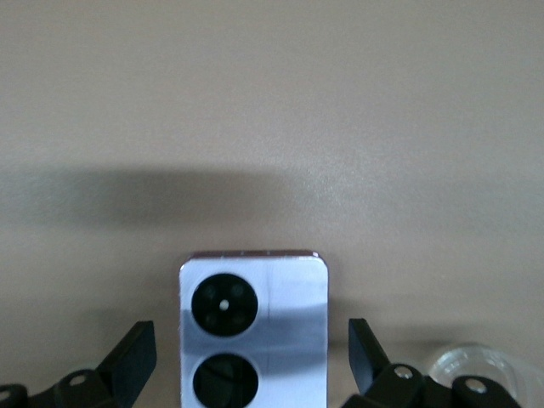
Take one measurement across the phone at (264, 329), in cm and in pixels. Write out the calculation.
Physical size ≈ 7.3 cm
Opposite edges: (180, 329), (326, 329)
Apparent size = 326 − 180 = 146 px
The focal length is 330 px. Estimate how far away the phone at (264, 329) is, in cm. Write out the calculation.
Distance from the camera = focal length × physical size ÷ apparent size = 330 × 7.3 ÷ 146 = 16.5 cm
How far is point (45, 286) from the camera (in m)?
0.168
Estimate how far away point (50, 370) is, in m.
0.170
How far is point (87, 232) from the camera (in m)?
0.169
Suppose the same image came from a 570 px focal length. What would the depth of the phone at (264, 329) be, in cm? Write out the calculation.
Distance from the camera = focal length × physical size ÷ apparent size = 570 × 7.3 ÷ 146 = 28.5 cm
